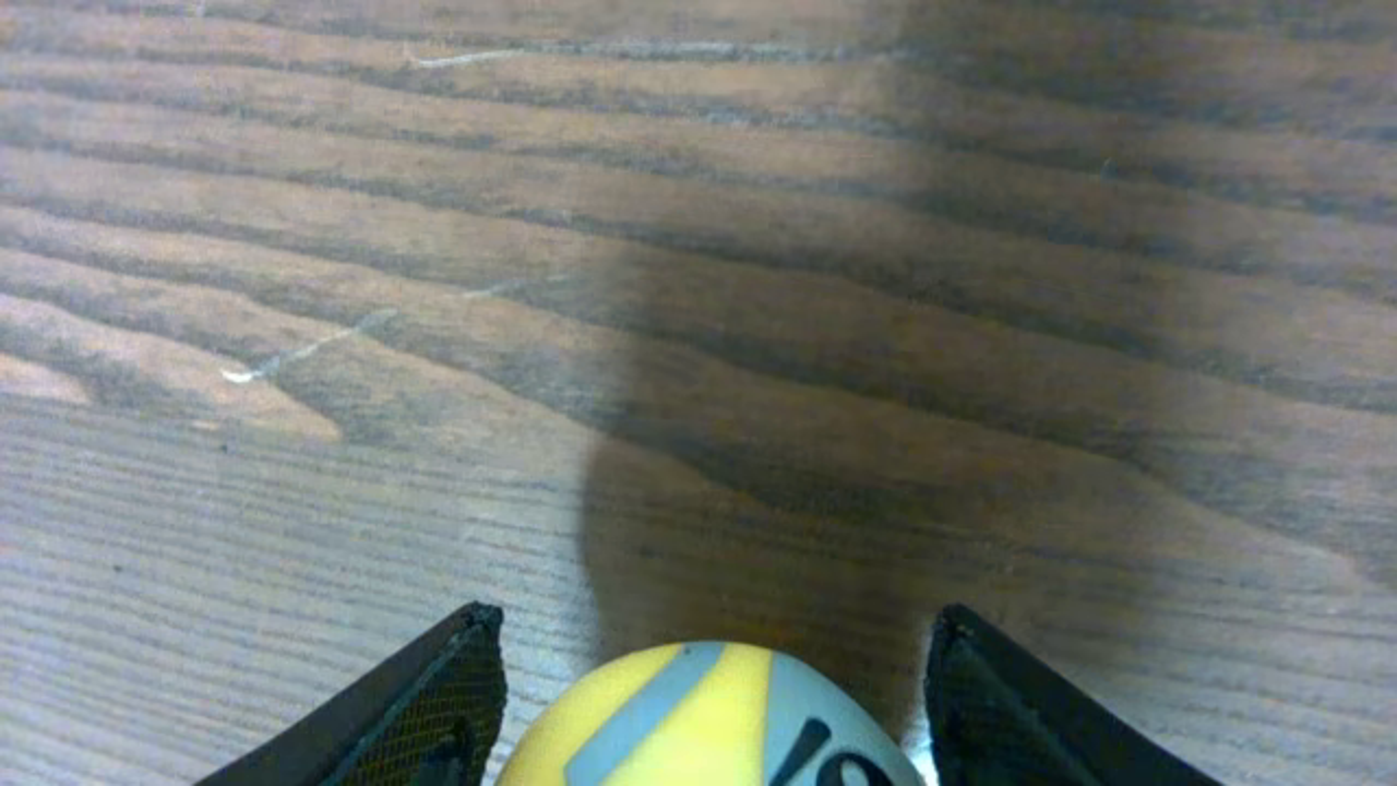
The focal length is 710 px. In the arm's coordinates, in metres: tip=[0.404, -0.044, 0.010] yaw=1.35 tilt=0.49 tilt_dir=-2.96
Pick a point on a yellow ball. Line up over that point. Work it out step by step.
Yellow ball: at (706, 712)
Where the gripper would land: (697, 645)
Error right in the picture ~ 0.005 m
Error up in the picture ~ -0.001 m
Picture right, in the arm's axes = (cos(yaw), sin(yaw)) = (cos(1.35), sin(1.35)) = (0.219, 0.976)
Picture up, in the arm's axes = (-sin(yaw), cos(yaw)) = (-0.976, 0.219)
Move = error right * picture right + error up * picture up = 0.005 * (0.219, 0.976) + (-0.001) * (-0.976, 0.219) = (0.002, 0.005) m
Goal = tip + move = (0.404, -0.044) + (0.002, 0.005) = (0.406, -0.039) m
Distance to move = sqrt(0.002**2 + 0.005**2) = 0.005 m
Lined up already (within 0.02 m)? 0.005 < 0.02, so yes
